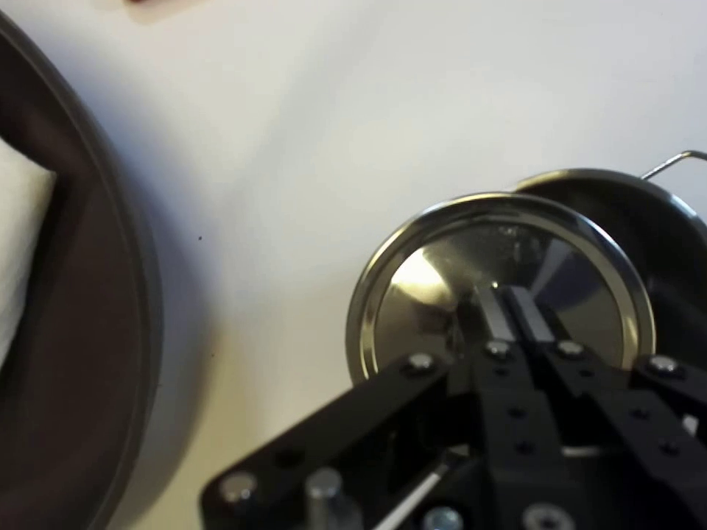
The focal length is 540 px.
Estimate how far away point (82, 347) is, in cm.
27.9
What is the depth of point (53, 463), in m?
0.292
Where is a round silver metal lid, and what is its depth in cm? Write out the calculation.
Position in the image: (492, 240)
Endpoints: (354, 290), (639, 276)
Span in pixels = √((639 − 354)² + (290 − 276)²) = 285 px
True span ≈ 9.4 cm
Distance = focal length × true span ÷ span in pixels = 540 × 9.4 ÷ 285 = 17.8 cm
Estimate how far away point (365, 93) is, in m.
0.243
